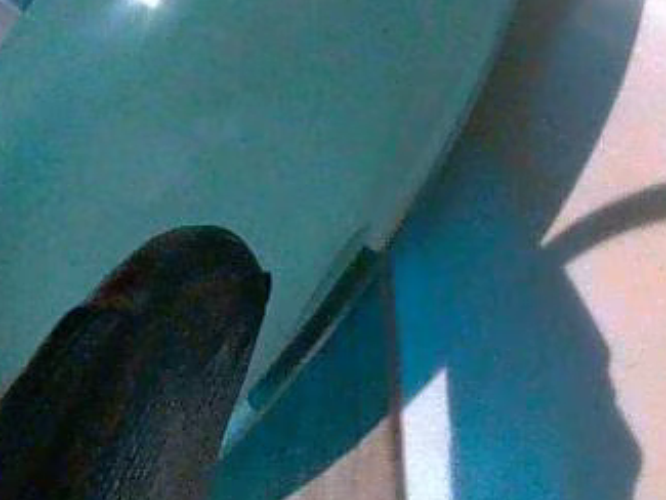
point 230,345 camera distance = 10 cm.
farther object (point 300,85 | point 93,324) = Point 300,85.
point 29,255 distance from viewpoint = 25 cm.
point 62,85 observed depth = 27 cm.
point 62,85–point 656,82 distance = 20 cm.
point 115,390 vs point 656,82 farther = Point 656,82.
